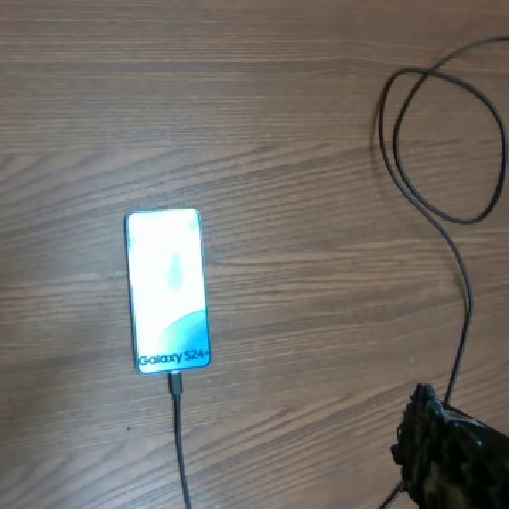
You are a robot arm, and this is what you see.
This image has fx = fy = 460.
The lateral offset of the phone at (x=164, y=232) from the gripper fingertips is 1.1 inches to the left.
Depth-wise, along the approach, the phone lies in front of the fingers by 13.7 inches.
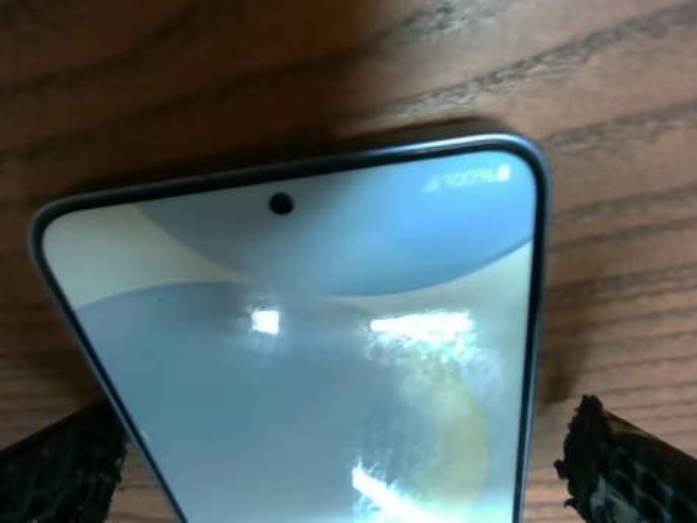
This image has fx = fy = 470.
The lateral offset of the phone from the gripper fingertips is 0.3 inches to the left.
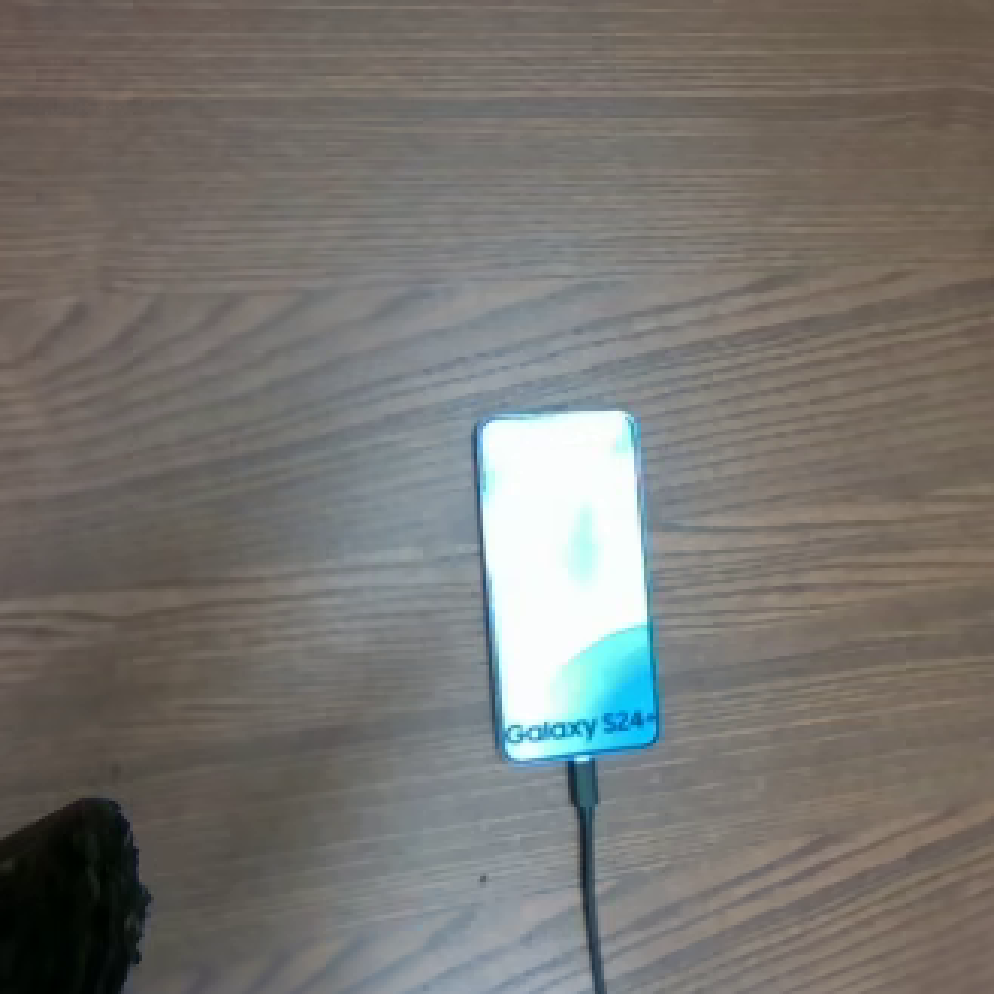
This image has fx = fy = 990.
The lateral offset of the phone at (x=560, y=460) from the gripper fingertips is 1.1 inches to the left.
